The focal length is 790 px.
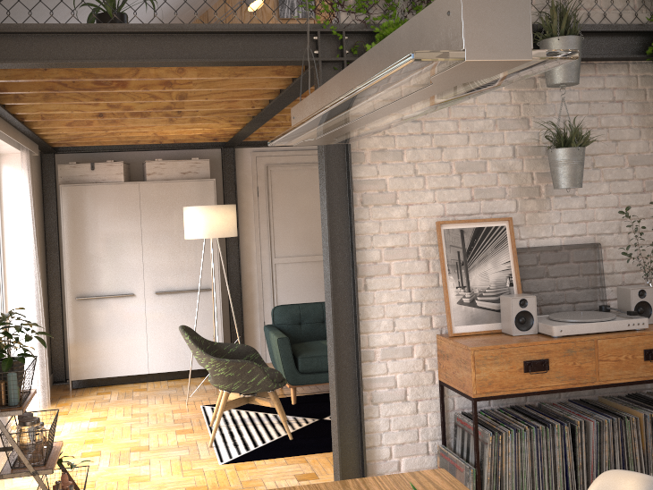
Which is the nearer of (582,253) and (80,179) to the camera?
(582,253)

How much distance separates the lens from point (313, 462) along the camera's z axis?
17.0 ft

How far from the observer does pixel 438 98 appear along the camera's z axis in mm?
1562

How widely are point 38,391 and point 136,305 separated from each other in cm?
144

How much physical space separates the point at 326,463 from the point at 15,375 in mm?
2099

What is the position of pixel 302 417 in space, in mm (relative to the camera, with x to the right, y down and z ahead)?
(-189, 1359, 6318)

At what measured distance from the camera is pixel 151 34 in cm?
368

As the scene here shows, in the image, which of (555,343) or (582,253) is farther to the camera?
(582,253)

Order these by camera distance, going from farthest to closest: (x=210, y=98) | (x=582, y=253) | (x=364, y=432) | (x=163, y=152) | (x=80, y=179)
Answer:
(x=163, y=152)
(x=80, y=179)
(x=210, y=98)
(x=582, y=253)
(x=364, y=432)

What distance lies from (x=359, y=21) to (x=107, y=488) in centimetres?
313

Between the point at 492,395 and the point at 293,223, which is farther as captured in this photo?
the point at 293,223

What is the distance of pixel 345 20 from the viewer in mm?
3915

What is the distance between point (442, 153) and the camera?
4078mm

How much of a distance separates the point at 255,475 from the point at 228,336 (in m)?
3.70

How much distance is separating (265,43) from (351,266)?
1.17 m

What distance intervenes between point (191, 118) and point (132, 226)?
5.96ft

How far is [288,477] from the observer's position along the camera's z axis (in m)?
4.89

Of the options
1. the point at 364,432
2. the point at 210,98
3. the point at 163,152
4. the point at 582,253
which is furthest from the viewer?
the point at 163,152

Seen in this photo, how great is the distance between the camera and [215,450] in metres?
5.53

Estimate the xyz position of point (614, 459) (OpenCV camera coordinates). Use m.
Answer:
(1.37, 1.02, 3.85)

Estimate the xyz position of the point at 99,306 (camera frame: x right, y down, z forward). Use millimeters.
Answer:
(-2216, 597, 7721)

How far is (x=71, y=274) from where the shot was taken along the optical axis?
25.1ft

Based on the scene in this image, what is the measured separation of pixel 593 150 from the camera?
4.27 m
